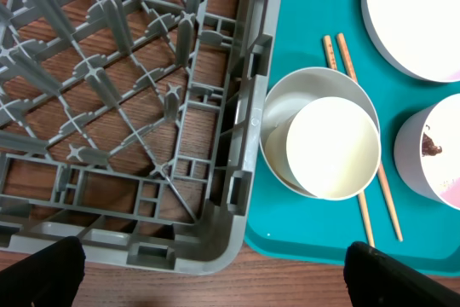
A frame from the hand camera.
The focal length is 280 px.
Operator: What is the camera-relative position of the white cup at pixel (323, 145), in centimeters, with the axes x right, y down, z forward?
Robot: (8.0, -0.7, 20.6)
